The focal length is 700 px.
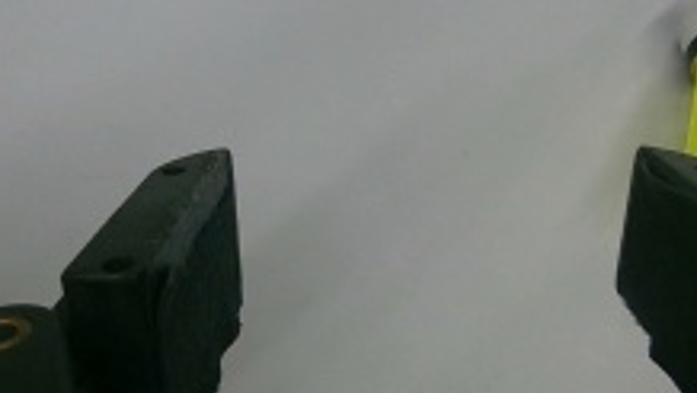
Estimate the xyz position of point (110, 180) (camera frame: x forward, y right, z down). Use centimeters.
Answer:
(22.1, -7.4, -0.5)

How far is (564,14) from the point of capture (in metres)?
0.241

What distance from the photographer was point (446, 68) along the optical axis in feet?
0.770

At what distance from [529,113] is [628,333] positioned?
0.260 ft

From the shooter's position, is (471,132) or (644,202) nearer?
(644,202)

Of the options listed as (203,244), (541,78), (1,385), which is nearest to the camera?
(1,385)

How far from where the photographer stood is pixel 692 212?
0.287 ft

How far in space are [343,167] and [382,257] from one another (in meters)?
0.032

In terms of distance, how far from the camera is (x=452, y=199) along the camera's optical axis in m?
0.224

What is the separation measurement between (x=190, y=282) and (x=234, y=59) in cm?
15.8

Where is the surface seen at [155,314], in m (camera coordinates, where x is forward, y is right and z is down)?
(0.076, -0.021, 0.013)

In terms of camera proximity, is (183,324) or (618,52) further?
(618,52)

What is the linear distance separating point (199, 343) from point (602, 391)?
0.164 meters

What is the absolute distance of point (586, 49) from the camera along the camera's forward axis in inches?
9.39

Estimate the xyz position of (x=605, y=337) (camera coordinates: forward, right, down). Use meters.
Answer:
(0.215, 0.082, 0.045)

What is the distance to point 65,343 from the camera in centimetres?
7.3

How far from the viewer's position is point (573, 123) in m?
0.232

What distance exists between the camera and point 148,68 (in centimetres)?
23.0

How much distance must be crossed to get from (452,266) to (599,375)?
58 mm

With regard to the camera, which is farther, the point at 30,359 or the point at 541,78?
the point at 541,78

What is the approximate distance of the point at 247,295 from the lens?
0.215 metres

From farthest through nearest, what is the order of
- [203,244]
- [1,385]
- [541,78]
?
[541,78] → [203,244] → [1,385]

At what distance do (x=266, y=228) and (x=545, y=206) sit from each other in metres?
0.090
